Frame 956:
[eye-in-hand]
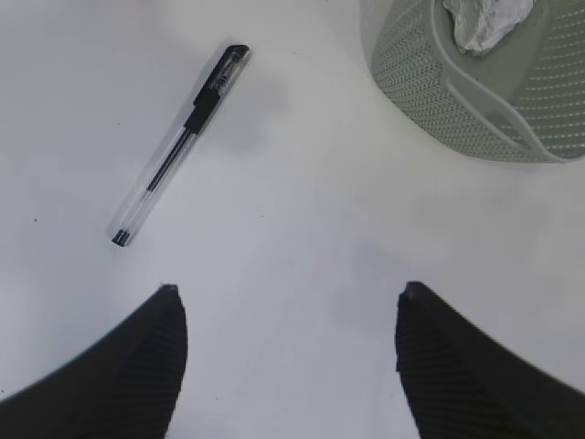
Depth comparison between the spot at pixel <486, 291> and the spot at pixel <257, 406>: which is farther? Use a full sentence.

Of the pair the spot at pixel <486, 291> and the spot at pixel <257, 406>, the one farther out is the spot at pixel <486, 291>.

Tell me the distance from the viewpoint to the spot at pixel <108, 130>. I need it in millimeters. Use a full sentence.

The range from the camera to the spot at pixel <108, 130> is 275 mm.

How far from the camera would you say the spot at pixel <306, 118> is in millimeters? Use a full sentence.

The z-distance from the camera to the spot at pixel <306, 118> is 318 mm.

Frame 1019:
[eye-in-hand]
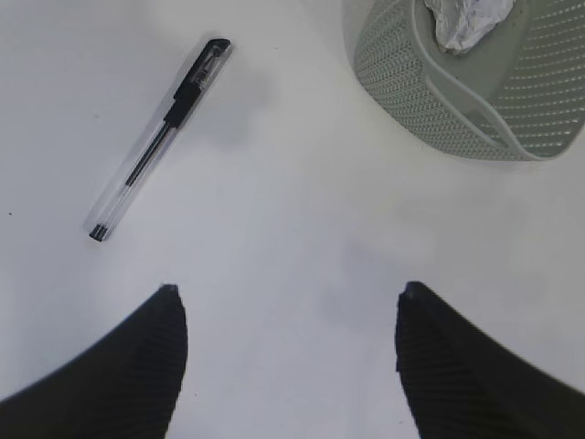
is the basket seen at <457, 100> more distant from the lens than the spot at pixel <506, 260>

No.

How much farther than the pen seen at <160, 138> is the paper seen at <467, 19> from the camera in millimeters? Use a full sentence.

Compared with the pen seen at <160, 138>, the paper seen at <467, 19> is farther from the lens by 62 mm.

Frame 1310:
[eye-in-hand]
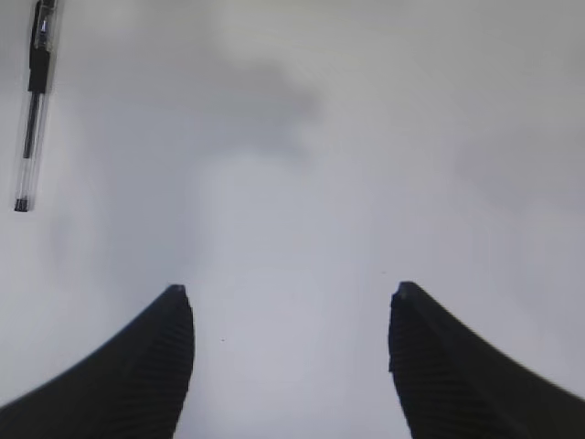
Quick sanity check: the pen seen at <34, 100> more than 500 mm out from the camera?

No.

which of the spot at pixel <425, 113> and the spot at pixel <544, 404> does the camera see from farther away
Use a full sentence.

Of the spot at pixel <425, 113> and the spot at pixel <544, 404>, the one sitting further away is the spot at pixel <425, 113>.

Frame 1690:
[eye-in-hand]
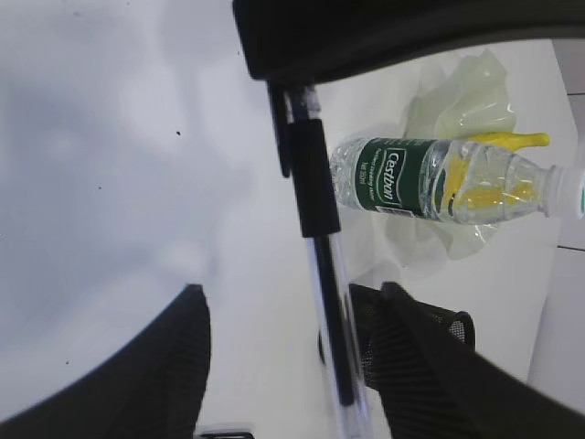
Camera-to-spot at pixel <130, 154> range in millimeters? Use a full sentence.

From the lens, the spot at pixel <130, 154> is about 246 mm away.

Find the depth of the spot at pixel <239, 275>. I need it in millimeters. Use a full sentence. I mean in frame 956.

The distance between the lens and the spot at pixel <239, 275> is 299 mm.

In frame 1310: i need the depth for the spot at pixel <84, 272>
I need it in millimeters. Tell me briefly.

The spot at pixel <84, 272> sits 320 mm from the camera.

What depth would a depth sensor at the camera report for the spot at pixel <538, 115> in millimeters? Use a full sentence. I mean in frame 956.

In camera coordinates, the spot at pixel <538, 115> has a depth of 344 mm.

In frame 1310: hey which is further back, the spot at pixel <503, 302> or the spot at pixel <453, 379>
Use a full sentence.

Checking the spot at pixel <503, 302> against the spot at pixel <453, 379>, the farther from the camera turns out to be the spot at pixel <503, 302>.

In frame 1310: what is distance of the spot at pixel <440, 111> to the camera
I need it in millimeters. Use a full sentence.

From the lens, the spot at pixel <440, 111> is about 351 mm away.

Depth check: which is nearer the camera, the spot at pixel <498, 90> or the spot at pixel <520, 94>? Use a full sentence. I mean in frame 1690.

Looking at the spot at pixel <498, 90> and the spot at pixel <520, 94>, the camera sits closer to the spot at pixel <498, 90>.

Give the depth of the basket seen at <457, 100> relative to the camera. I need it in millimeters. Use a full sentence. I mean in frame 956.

The picture puts the basket seen at <457, 100> at a depth of 269 mm.

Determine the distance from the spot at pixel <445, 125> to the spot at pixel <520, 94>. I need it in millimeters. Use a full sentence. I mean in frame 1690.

The spot at pixel <445, 125> and the spot at pixel <520, 94> are 344 mm apart.

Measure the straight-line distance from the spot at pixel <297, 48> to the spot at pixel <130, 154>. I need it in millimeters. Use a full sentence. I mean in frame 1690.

The segment joining the spot at pixel <297, 48> and the spot at pixel <130, 154> has a length of 177 mm.

